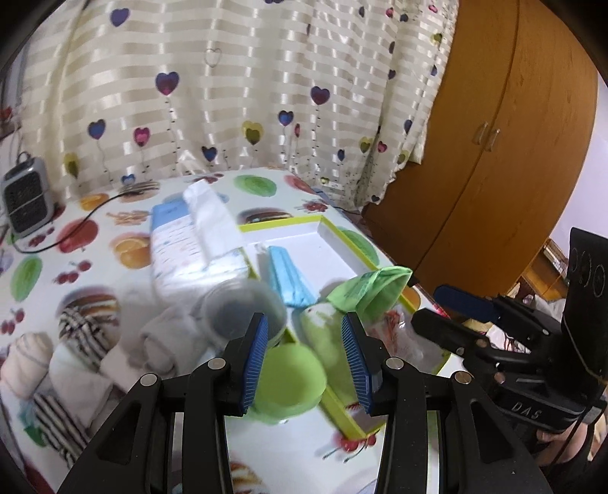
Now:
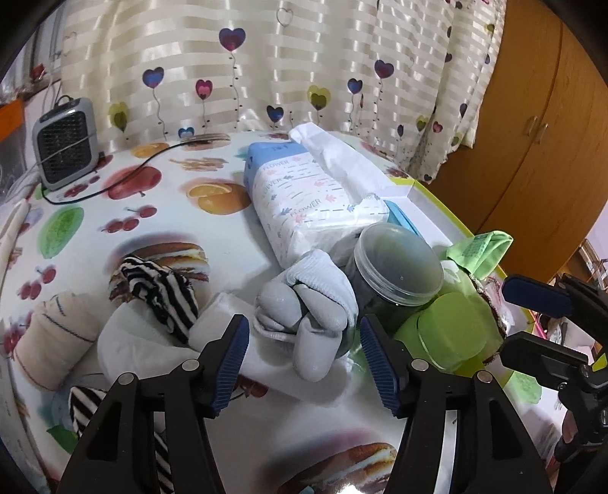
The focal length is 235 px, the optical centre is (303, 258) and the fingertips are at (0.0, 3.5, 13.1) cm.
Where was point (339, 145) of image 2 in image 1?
[213, 205]
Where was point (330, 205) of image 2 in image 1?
[185, 270]
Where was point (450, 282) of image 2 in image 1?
[319, 327]
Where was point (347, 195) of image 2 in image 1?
[201, 259]
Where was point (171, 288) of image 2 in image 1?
[86, 334]
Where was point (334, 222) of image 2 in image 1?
[190, 283]
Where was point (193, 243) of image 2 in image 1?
[112, 294]
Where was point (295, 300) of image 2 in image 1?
[142, 348]
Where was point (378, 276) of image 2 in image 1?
[212, 330]
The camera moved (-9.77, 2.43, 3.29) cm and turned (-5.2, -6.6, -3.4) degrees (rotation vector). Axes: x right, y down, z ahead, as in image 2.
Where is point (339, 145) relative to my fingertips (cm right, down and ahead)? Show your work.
In image 1: (213, 205)
Lens distortion: too large to triangulate
Estimated depth ≈ 20.3 cm
Right of the camera ≈ 3.4 cm
Down from the camera ≈ -10.7 cm
Offset = (right, down, depth) − fingertips = (3.4, -10.7, 20.3) − (0.0, 3.5, 13.1) = (3.4, -14.2, 7.2) cm
Would the fingertips close on that exact spot? no
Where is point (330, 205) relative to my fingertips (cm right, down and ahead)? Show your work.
In image 1: (185, 270)
Lens distortion: too large to triangulate
Estimated depth ≈ 16.0 cm
Right of the camera = (x − centre x) × depth / focal length = (330 − 303) × 16.0 / 235 = 1.8 cm
Down from the camera = (y − centre y) × depth / focal length = (205 − 258) × 16.0 / 235 = -3.6 cm
Offset = (right, down, depth) − fingertips = (1.8, -3.6, 16.0) − (0.0, 3.5, 13.1) = (1.8, -7.1, 2.9) cm
Would the fingertips close on that exact spot? no
